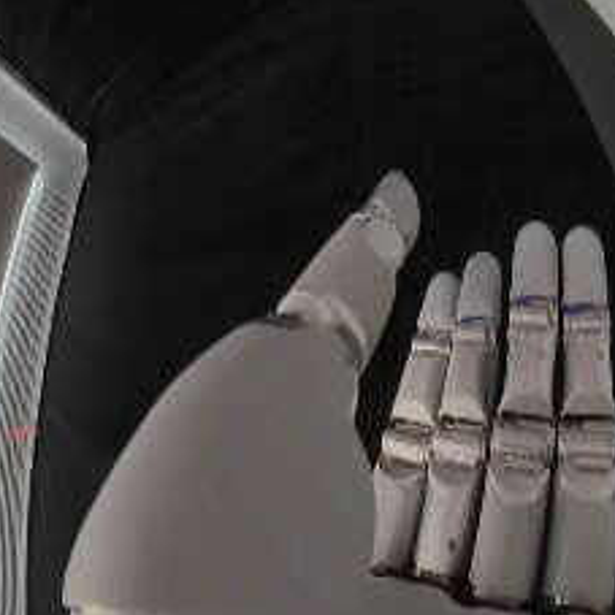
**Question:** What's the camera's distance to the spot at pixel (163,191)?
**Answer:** Roughly 1.18 m.

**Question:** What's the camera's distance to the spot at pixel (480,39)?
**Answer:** Roughly 0.77 m.

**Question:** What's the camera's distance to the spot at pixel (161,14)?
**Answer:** Roughly 1.18 m.

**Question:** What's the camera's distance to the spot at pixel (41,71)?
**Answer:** Roughly 1.27 m.

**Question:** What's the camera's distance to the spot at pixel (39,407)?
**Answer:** Roughly 1.28 m.

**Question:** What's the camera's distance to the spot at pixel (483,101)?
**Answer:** Roughly 0.73 m.

